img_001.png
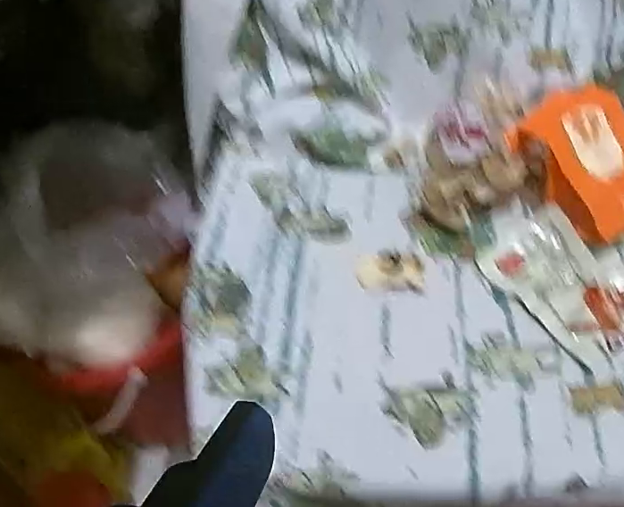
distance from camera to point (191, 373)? About 32.1 centimetres
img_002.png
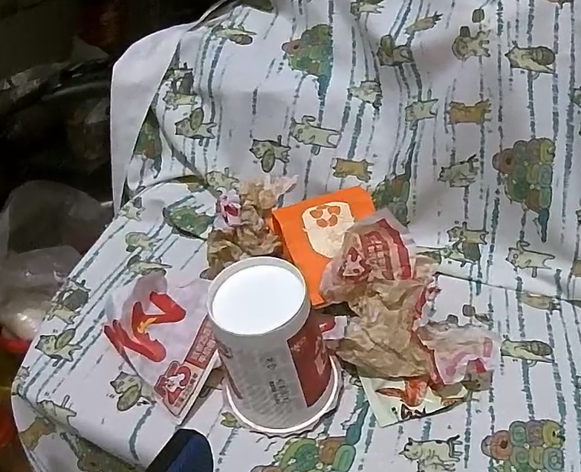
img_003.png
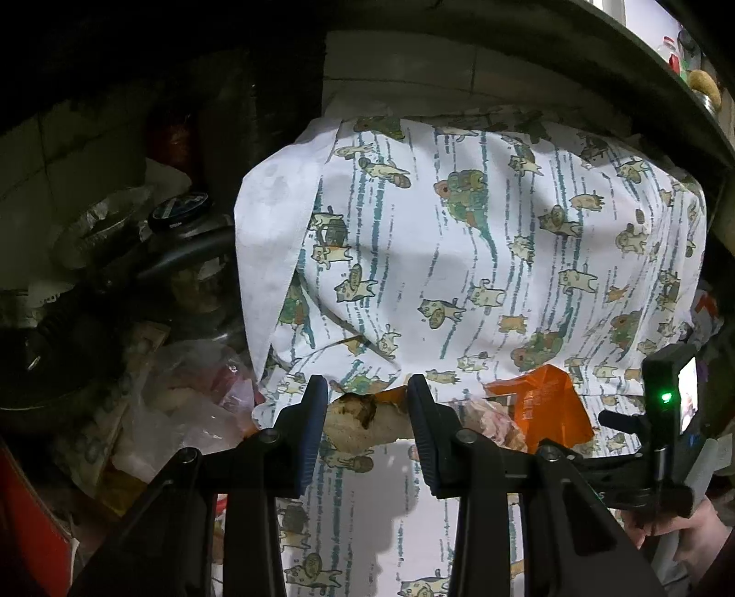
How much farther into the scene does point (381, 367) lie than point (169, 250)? About 11.9 centimetres
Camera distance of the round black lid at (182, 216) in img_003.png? About 22.4 centimetres
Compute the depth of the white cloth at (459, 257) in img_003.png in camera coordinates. About 27.4 centimetres
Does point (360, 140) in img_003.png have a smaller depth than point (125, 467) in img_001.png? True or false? True
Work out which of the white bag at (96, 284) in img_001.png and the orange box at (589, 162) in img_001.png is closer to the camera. The orange box
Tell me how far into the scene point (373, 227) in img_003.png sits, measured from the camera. About 26.1 centimetres
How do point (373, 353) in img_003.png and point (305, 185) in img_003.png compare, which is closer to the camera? Point (305, 185) in img_003.png
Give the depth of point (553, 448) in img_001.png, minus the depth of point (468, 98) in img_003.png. -14.8 centimetres
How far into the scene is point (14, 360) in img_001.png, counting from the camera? About 46.4 centimetres
